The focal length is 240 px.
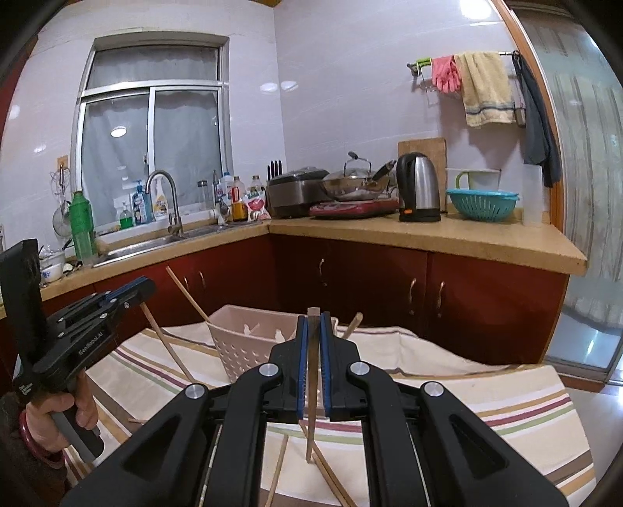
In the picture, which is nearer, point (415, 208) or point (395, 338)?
point (395, 338)

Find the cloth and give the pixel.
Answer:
(506, 394)

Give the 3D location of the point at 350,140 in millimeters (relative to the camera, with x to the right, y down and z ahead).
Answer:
(217, -710, 1248)

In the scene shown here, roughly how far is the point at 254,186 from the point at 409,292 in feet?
3.549

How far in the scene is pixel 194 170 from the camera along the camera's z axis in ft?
4.606

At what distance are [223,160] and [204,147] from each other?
0.591 feet

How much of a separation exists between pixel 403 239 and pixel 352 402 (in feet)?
1.863

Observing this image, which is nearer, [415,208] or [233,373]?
[233,373]

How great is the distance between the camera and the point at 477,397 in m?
0.263

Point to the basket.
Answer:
(249, 335)

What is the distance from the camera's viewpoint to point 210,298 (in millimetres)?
894

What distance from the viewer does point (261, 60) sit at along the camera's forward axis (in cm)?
136.9

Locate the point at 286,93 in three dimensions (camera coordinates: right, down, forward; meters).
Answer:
(-0.207, -1.302, 1.503)

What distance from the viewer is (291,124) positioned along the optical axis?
61.18 inches

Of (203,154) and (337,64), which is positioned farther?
(203,154)

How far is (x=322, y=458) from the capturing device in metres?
0.225

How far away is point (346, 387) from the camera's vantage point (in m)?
0.070

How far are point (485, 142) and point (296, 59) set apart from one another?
57.70 inches

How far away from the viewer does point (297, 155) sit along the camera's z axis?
5.242 ft
